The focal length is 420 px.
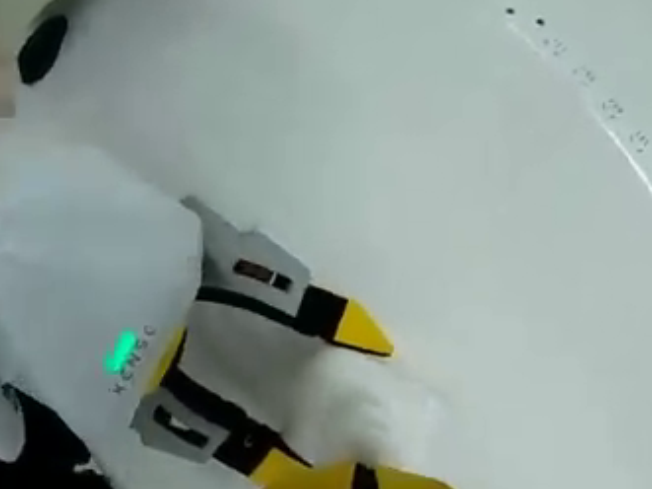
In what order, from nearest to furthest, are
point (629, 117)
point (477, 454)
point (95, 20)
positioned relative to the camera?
point (477, 454) → point (629, 117) → point (95, 20)

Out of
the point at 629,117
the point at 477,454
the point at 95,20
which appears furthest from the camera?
the point at 95,20

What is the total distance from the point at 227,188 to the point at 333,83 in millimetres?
136

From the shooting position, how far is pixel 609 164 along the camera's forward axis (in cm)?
32.5

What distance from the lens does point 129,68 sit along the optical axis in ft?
1.317

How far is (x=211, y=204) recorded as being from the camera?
1.159 ft

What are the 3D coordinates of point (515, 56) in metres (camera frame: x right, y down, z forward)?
(0.186, -0.193, 0.358)

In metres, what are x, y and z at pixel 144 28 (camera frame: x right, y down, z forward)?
(-0.217, -0.258, 0.413)

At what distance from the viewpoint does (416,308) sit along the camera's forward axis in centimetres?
31.7

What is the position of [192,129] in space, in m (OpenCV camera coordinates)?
(-0.128, -0.110, 0.372)

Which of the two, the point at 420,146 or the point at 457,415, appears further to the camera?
the point at 420,146

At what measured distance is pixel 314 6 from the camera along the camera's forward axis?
0.392 m

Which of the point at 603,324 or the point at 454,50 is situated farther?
the point at 454,50

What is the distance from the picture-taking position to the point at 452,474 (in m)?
0.285

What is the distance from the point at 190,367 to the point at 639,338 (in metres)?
0.396

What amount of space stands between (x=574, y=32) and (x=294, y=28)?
12.05 inches

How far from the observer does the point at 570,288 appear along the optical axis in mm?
306

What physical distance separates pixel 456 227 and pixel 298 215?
12.9 cm

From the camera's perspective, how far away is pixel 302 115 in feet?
1.190

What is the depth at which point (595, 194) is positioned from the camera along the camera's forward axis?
320 mm

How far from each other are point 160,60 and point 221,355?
1.036 feet

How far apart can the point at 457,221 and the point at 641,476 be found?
0.993 ft

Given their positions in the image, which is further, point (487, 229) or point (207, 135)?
point (207, 135)
